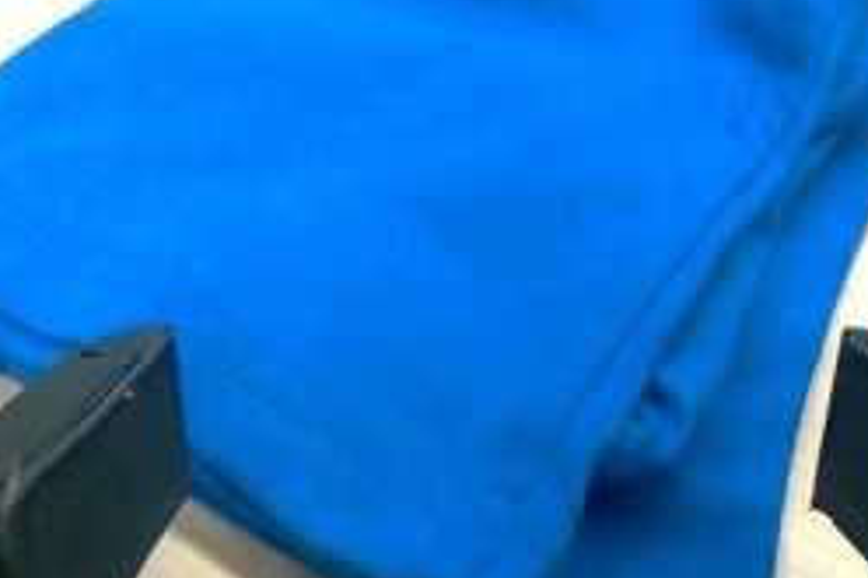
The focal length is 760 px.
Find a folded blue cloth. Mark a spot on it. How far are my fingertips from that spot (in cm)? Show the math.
Where the fingertips would meet: at (489, 352), depth ≈ 11.2 cm
Folded blue cloth: at (442, 183), depth ≈ 13.6 cm
Ahead = object depth - fingertip depth = 13.6 - 11.2 = 2.4 cm
Right of the fingertips ≈ -0.6 cm
Down from the fingertips ≈ -2.9 cm
Straight-line distance = √(ahead² + right² + down²) = √(2.4² + (-0.6)² + (-2.9)²) = 3.8 cm
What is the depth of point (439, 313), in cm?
11.9
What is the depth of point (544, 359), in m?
0.111
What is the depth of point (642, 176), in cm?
13.2
